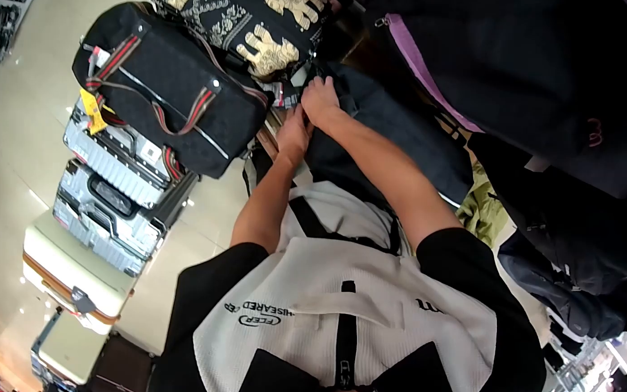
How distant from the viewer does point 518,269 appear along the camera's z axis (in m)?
0.652

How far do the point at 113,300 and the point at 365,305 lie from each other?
1.049 meters

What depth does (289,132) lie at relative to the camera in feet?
1.964

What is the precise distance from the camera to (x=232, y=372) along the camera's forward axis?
0.200 meters

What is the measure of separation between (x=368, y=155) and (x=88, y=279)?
103.9 centimetres

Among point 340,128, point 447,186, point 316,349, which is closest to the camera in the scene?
point 316,349

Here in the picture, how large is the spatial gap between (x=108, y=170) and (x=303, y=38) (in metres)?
0.691

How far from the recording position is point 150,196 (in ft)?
2.414

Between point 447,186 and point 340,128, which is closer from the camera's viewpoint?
point 340,128

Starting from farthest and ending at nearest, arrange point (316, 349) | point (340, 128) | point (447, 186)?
point (447, 186)
point (340, 128)
point (316, 349)

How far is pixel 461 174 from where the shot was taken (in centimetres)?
68.7

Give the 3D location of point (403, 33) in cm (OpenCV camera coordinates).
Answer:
(12.3, -20.6, 29.9)

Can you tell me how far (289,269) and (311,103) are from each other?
35.4cm

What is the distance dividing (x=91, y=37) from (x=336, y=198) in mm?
671

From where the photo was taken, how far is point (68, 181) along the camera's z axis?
65.3 cm

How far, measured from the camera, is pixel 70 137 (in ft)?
2.024

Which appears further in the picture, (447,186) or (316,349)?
(447,186)

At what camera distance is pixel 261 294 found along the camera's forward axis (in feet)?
0.905

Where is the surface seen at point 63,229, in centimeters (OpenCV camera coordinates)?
(-92.7, 14.1, 71.7)

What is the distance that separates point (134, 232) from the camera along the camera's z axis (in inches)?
29.87

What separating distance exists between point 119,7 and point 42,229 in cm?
85.6

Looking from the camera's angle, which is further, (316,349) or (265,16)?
(265,16)

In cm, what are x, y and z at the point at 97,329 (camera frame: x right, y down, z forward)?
(-90.8, 60.3, 82.1)
